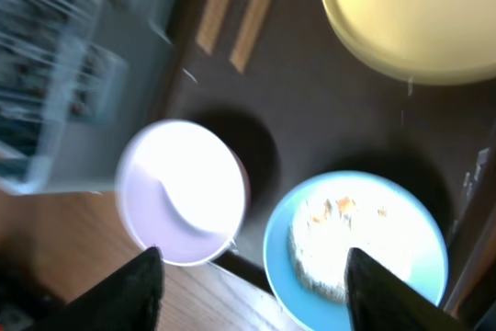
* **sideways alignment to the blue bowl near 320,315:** Right 5.6 centimeters
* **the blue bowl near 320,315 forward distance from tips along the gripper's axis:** 9.6 centimeters
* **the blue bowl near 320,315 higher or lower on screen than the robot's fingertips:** Lower
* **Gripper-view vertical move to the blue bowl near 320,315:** Down
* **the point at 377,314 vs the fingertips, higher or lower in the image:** Lower
